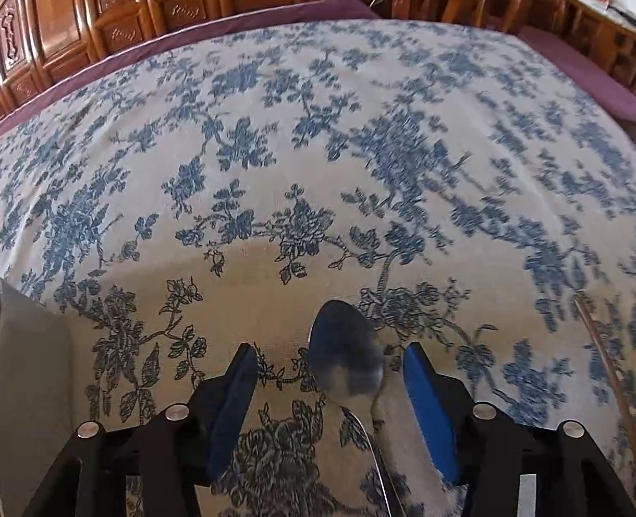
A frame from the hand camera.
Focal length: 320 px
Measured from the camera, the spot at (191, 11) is seventy-one centimetres away.
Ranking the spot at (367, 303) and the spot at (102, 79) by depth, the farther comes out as the spot at (102, 79).
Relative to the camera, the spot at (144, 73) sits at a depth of thirty centimetres.
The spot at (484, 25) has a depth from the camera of fifty centimetres.
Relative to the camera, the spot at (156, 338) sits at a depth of fourteen centimetres.
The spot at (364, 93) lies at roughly twenty-three centimetres from the camera.
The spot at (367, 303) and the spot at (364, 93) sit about eighteen centimetres from each other.
